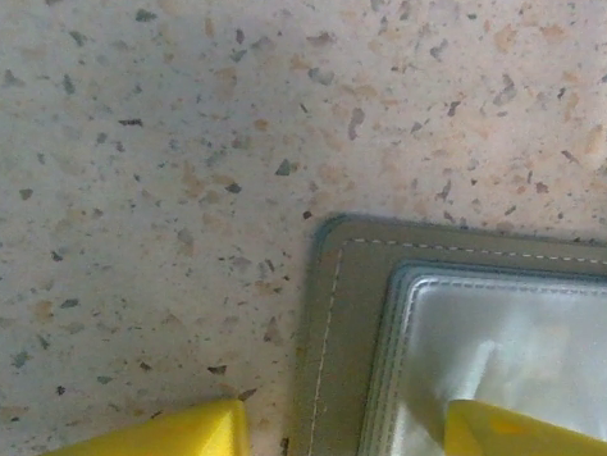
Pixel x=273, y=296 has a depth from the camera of 8.8 centimeters.
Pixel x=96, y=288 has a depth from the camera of 8.2 centimeters.
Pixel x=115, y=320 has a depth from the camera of 8.4 centimeters.
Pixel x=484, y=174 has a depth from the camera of 8.8 centimeters.
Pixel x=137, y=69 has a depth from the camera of 7.5 centimeters.
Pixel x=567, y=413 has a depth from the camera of 10.3 centimeters.
